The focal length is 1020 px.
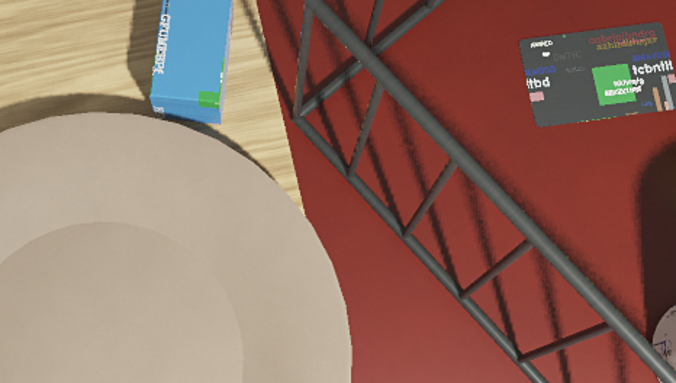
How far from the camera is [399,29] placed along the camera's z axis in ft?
1.950

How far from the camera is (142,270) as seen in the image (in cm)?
55.0

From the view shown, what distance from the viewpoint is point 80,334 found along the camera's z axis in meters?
0.538

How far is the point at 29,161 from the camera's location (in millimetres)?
547

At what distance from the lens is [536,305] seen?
56.7cm
